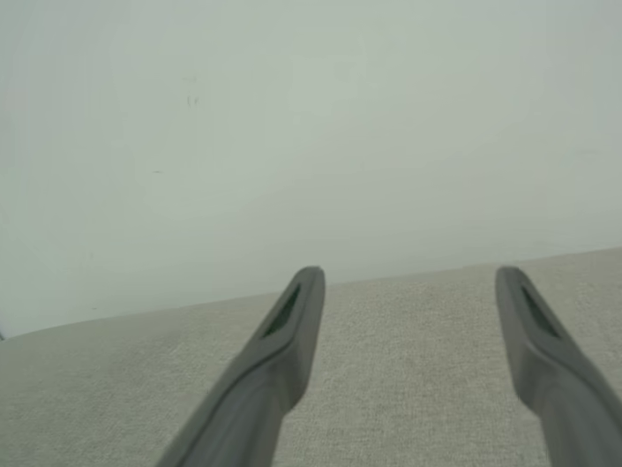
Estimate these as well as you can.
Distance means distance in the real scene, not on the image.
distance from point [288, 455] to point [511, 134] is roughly 50.1 cm
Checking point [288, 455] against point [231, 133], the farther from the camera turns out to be point [231, 133].
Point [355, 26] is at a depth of 58.8 cm.
